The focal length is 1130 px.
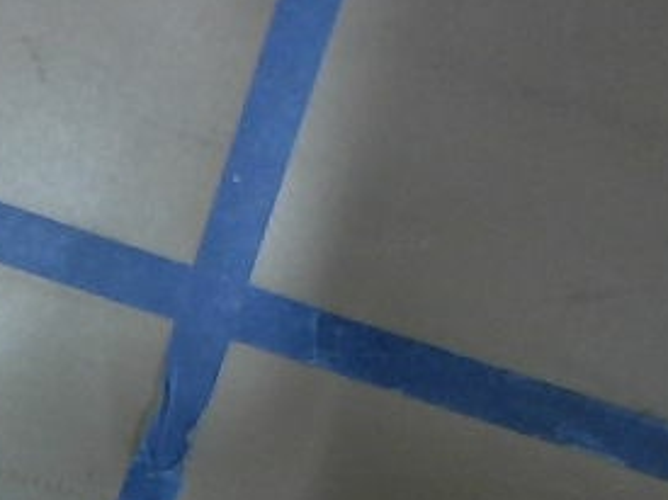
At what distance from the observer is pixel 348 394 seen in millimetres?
196

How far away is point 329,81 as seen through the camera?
0.620 feet

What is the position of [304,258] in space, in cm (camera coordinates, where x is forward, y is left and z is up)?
(19.2, 0.5, -0.1)

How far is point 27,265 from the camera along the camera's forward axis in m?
0.186

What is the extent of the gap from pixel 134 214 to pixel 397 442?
0.061m

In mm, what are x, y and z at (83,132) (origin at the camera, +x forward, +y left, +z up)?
(185, 41, 19)

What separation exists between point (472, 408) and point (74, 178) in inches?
3.12

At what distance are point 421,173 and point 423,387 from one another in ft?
0.121

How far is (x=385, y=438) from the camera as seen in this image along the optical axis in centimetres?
19.8

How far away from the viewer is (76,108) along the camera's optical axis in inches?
7.25

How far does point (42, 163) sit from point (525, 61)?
81 mm

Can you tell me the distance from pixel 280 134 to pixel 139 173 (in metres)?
0.024

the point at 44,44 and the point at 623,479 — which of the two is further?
the point at 623,479

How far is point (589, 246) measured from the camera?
0.650ft

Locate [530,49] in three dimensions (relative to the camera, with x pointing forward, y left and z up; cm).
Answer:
(19.2, -3.1, 3.2)

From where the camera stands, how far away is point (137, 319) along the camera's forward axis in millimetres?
190

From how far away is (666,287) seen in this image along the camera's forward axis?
20.1 cm

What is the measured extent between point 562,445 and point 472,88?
0.064m

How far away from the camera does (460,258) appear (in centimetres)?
19.6
